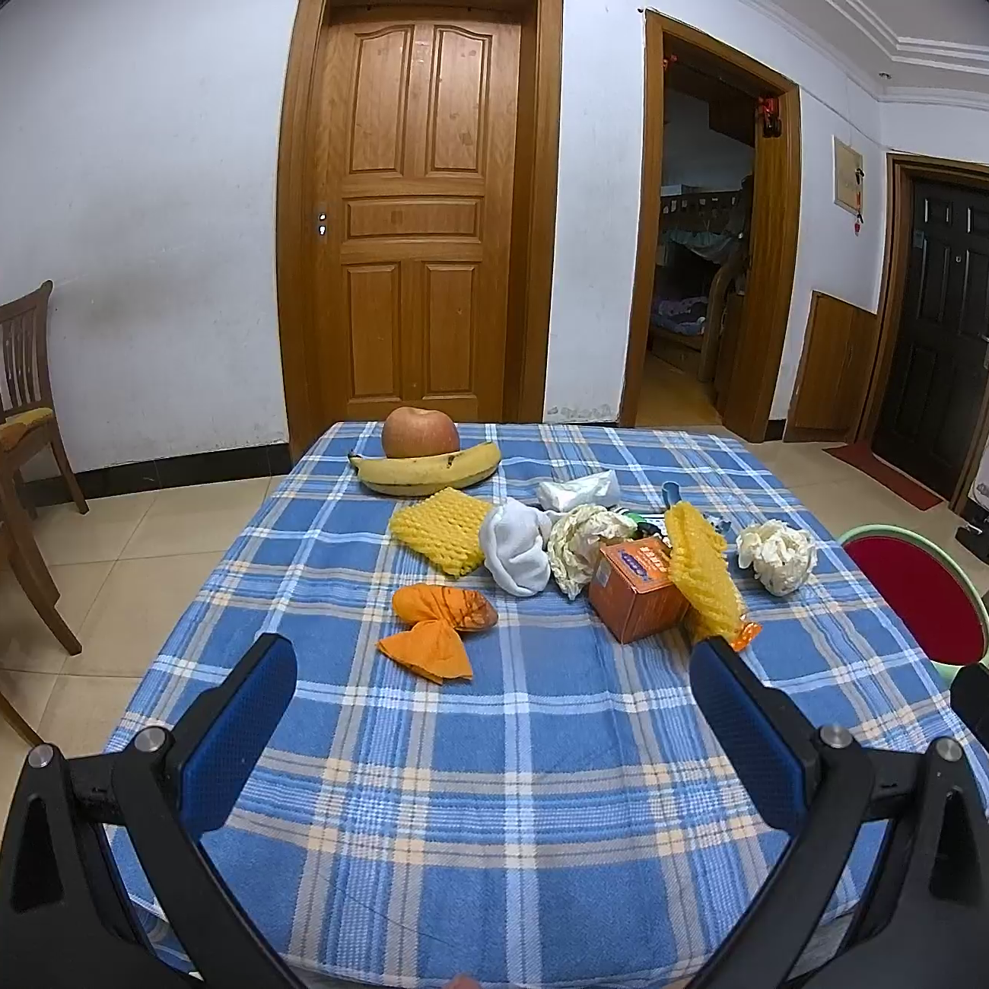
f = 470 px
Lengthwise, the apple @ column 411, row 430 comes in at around 0.070 m.
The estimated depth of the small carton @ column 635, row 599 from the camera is 0.251 m.
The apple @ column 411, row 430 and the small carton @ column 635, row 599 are 0.265 m apart.
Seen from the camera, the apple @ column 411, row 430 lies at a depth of 0.426 m.
